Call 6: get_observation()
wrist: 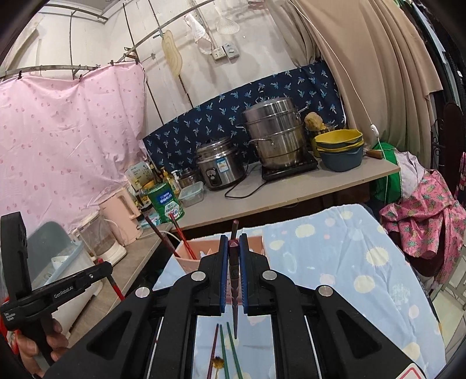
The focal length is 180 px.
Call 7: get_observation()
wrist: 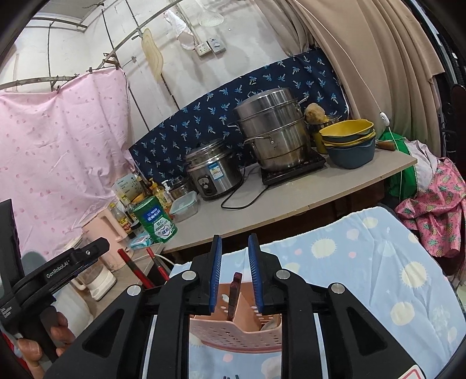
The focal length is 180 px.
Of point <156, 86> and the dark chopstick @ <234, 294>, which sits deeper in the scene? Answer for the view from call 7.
point <156, 86>
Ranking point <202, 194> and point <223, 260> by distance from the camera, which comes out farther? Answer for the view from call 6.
point <202, 194>
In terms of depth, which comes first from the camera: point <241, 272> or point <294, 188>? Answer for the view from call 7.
point <241, 272>
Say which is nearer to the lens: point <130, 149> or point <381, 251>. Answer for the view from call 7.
point <381, 251>
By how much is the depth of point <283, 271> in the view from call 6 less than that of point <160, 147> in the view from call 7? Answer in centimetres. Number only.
70.4
